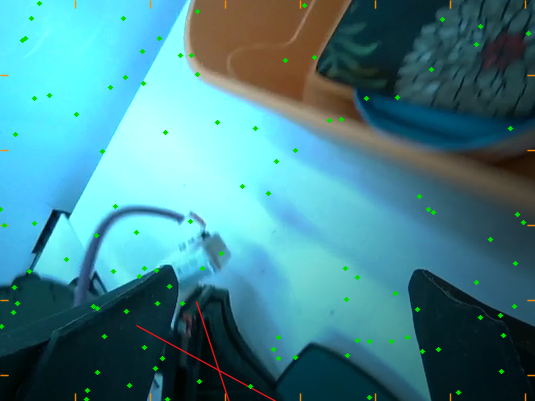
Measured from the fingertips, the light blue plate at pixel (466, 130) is 17.2cm away.
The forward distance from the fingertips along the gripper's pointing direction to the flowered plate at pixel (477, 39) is 18.6cm.
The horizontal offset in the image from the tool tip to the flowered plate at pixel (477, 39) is 11.5cm to the right.
